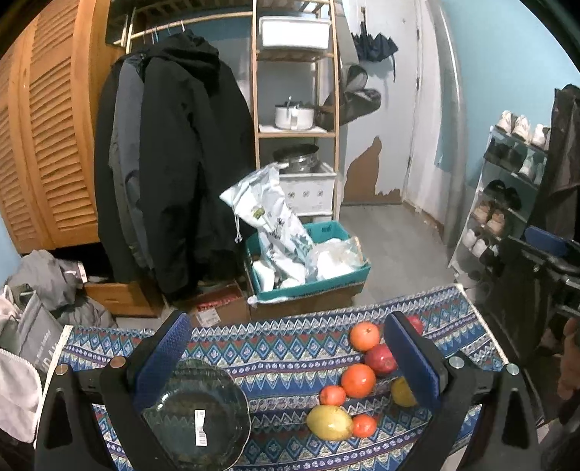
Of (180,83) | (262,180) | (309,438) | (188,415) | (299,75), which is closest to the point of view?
(309,438)

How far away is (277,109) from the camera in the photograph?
2.526 feet

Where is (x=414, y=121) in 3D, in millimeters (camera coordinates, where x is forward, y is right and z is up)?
(1549, 1006, 931)

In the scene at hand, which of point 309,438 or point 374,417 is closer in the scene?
point 309,438

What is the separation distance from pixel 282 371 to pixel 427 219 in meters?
1.764

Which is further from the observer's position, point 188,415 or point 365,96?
point 365,96

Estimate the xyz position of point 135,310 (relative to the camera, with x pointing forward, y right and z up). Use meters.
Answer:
(0.826, -0.676, -0.324)

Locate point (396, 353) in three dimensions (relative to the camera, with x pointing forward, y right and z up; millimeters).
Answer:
(88, 48, -52)

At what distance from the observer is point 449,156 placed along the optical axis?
1.372 metres

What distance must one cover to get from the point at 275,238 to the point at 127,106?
0.567 m

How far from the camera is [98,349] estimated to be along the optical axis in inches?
14.46

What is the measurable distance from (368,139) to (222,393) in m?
1.759

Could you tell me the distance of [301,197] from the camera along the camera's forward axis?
84.5 cm

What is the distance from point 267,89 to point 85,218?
35.68 inches

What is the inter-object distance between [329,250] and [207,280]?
55.7 centimetres

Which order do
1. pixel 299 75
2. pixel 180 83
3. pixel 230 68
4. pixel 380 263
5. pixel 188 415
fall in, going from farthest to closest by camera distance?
pixel 380 263 → pixel 299 75 → pixel 230 68 → pixel 180 83 → pixel 188 415

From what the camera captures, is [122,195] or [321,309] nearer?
[122,195]

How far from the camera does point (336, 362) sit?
423 millimetres

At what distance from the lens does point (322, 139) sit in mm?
1037

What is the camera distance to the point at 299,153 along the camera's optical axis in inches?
36.17

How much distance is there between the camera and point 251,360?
0.407 metres

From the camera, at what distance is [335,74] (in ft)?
2.230

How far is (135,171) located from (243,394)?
1.846 feet
